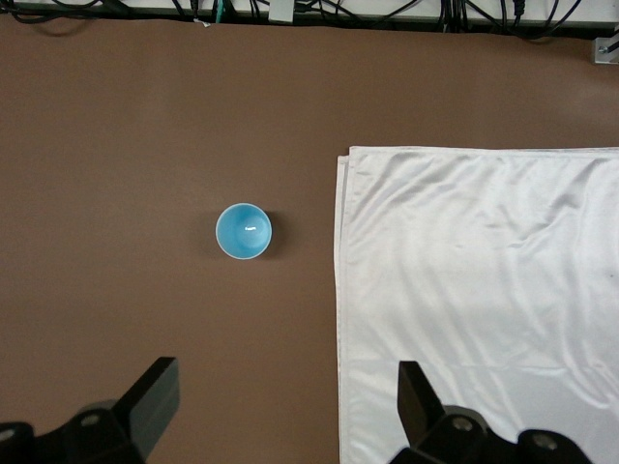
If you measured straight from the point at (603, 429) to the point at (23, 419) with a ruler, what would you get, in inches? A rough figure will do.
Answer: about 36 in
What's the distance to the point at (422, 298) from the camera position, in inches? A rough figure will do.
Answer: about 23 in
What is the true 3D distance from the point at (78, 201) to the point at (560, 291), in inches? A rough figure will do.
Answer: about 31 in
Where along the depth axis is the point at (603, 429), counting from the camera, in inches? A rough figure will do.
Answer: about 23 in
